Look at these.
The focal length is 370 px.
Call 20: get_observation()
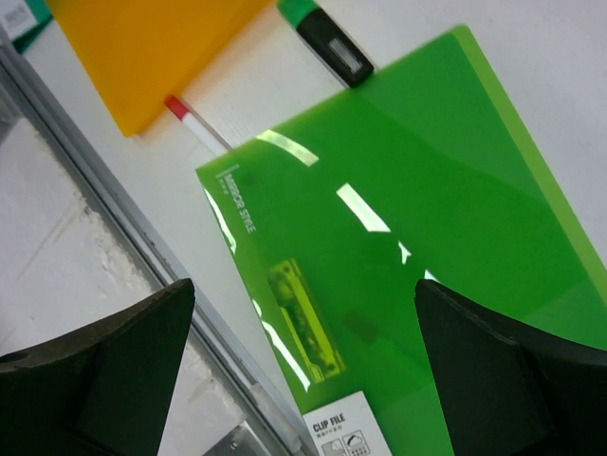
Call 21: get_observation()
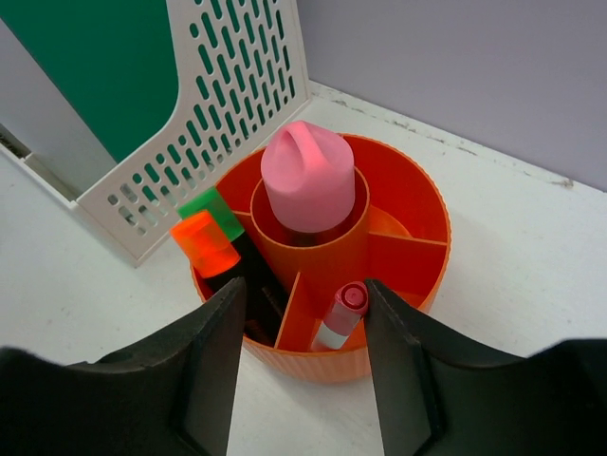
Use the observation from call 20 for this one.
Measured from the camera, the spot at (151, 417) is 10.9cm away.
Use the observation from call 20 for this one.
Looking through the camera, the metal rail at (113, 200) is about 38.5cm away.
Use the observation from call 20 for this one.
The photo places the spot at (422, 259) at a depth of 28.7cm.
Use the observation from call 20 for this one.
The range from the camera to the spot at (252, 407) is 34.3cm.
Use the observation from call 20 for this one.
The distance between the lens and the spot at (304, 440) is 32.5cm.
